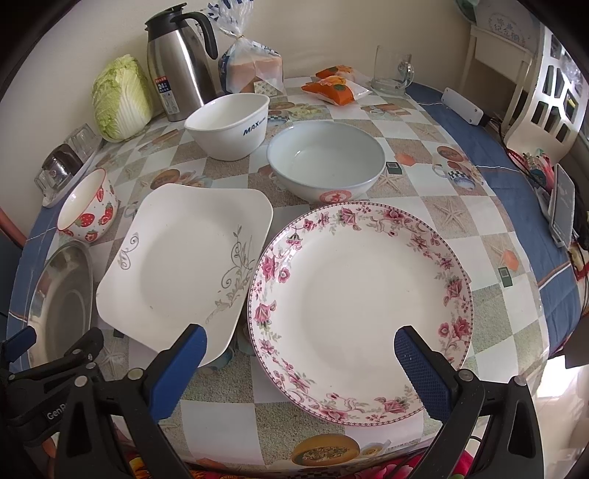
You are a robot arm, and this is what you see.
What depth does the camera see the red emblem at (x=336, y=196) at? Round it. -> About 0.18 m
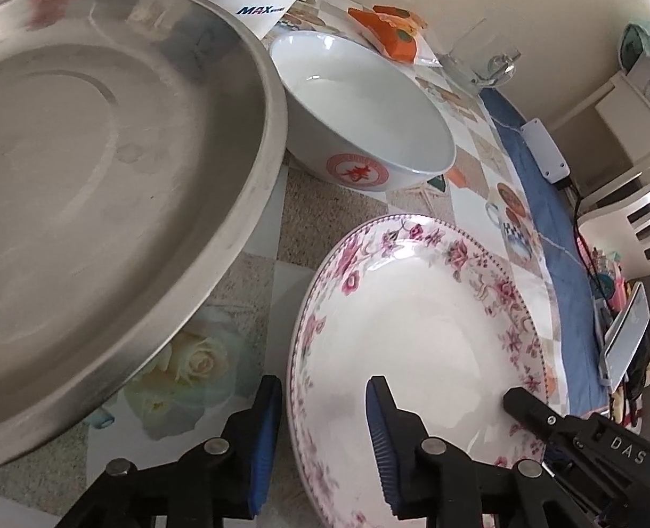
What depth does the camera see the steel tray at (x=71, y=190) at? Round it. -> About 0.09 m
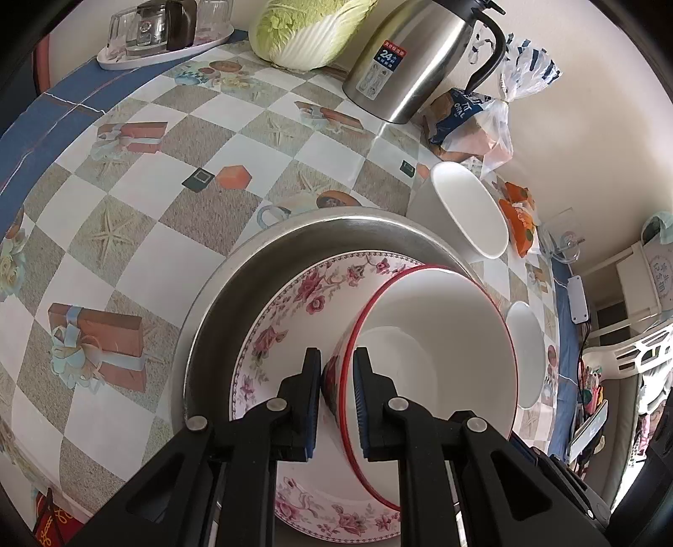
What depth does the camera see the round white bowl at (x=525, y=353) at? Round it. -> About 0.24 m
